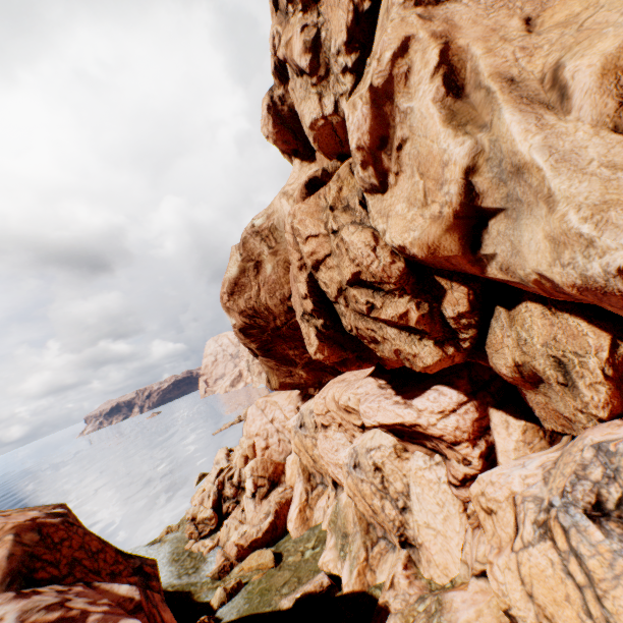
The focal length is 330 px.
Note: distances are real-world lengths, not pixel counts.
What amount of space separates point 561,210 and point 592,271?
1.02 m

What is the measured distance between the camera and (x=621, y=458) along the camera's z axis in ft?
21.8

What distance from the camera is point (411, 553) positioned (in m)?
17.6

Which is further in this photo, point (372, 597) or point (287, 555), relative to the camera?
point (287, 555)

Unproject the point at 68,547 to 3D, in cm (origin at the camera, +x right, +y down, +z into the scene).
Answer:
(-832, 807, 1102)

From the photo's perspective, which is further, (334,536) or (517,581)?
(334,536)

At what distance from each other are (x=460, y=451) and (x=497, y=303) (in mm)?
7424

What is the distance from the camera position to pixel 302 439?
30015mm

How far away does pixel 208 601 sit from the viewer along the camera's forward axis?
23.7 metres

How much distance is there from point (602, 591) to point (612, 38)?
9.89 meters

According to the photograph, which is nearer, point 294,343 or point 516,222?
point 516,222

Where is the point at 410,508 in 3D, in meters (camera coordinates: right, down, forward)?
(5.35, 10.64, 17.58)

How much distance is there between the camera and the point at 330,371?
1129 inches

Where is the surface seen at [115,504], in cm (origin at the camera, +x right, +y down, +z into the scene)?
(-3464, 3406, 5698)

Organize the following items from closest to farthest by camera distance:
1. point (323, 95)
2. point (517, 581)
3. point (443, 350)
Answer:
point (517, 581) → point (443, 350) → point (323, 95)

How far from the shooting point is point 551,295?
6943mm

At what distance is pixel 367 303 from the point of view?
11240 mm

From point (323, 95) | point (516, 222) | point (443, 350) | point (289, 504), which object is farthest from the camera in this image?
point (289, 504)

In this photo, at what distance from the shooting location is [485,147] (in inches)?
269

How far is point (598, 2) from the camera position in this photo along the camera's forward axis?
684cm

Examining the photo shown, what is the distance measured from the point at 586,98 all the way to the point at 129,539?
185 ft

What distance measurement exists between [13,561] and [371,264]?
46.4 feet

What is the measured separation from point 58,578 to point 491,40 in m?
18.9
